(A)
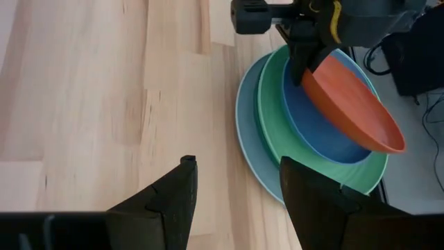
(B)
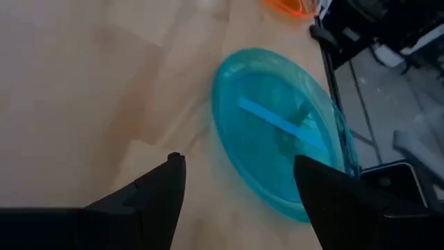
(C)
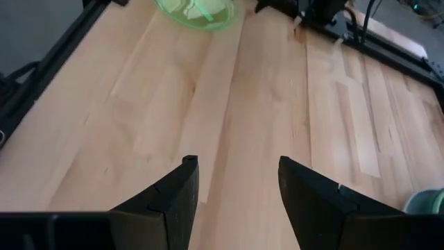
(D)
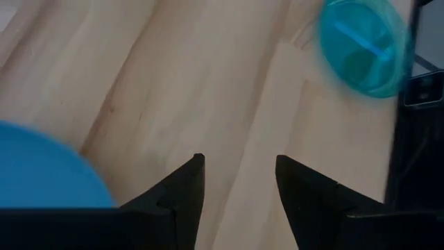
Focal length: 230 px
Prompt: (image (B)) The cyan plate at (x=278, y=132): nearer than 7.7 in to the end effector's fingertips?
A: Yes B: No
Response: A

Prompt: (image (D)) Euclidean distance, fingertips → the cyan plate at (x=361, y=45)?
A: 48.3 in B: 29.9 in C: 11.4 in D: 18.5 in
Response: C

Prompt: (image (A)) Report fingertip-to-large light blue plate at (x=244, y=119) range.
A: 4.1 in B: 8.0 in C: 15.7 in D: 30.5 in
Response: B

